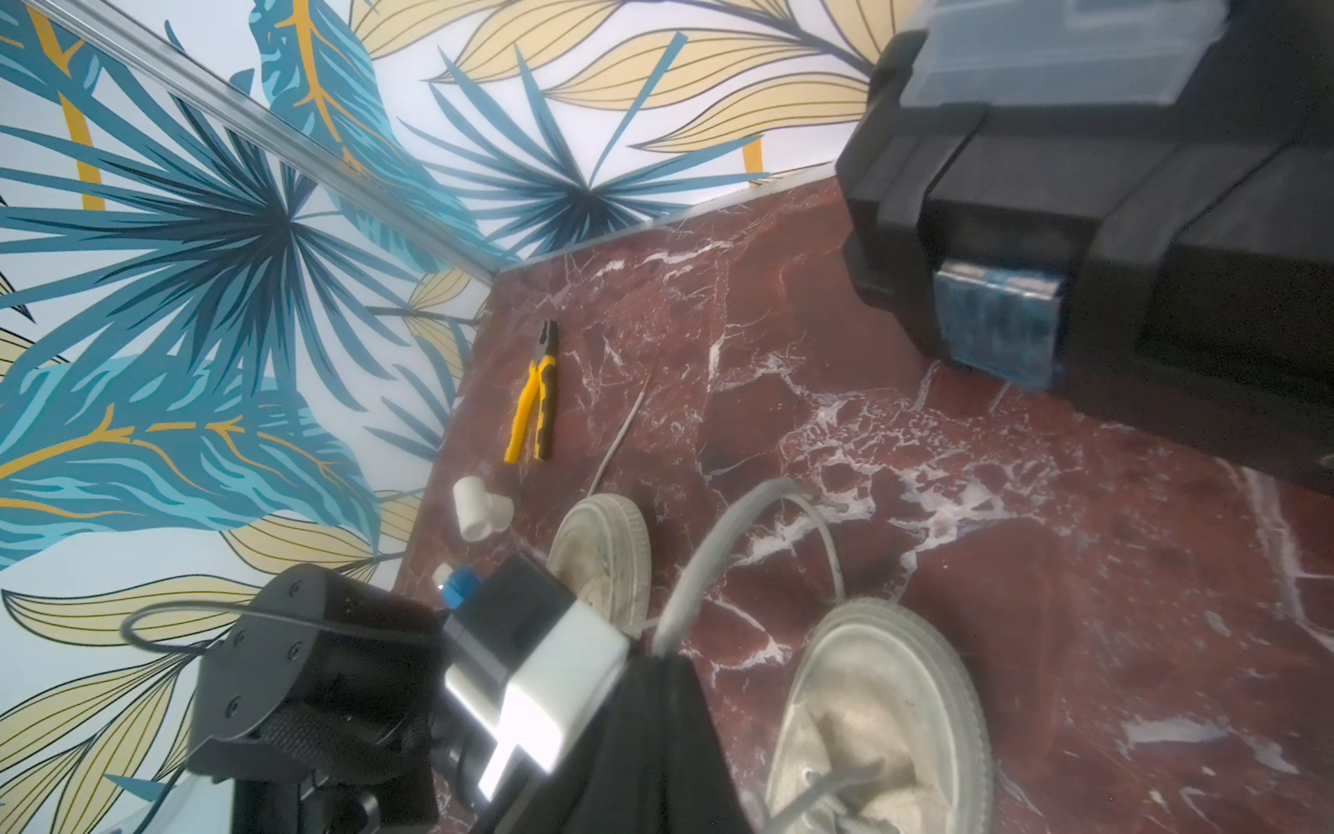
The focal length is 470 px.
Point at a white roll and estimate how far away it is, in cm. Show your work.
Position in the image: (483, 511)
Opposite edges: (476, 476), (490, 535)
Size in the image = √((490 - 476)² + (535 - 476)²) = 61 px
Physical size ≈ 6.4 cm
Distance = focal length × physical size / size in the image = 470 × 6.4 / 61 = 49.3 cm
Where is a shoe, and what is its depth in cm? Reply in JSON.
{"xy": [882, 731], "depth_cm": 24.3}
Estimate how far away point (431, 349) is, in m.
0.764
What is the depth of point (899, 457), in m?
0.312
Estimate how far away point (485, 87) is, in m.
0.469
